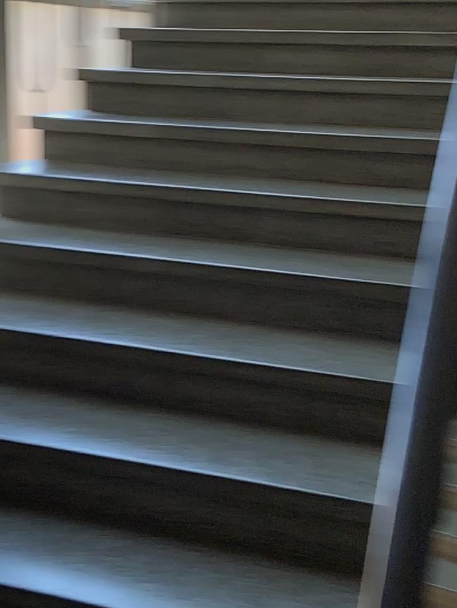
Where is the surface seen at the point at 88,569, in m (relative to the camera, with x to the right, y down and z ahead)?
(-0.28, 0.54, 1.99)

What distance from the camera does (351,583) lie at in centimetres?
198

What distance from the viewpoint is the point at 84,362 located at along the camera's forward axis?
8.16 ft

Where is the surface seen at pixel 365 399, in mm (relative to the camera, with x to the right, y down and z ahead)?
(315, 219, 2277)

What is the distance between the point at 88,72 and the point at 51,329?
1.60 metres

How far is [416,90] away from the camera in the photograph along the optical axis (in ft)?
10.5

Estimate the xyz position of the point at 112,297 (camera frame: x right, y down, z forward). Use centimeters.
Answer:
(-33, -2, 274)

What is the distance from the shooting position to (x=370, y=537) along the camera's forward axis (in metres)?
0.99

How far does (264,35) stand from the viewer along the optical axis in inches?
148

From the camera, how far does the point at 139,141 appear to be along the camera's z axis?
3.30 m

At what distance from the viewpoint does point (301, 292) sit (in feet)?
8.56

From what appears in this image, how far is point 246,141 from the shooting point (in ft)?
10.5

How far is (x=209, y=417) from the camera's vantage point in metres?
2.37
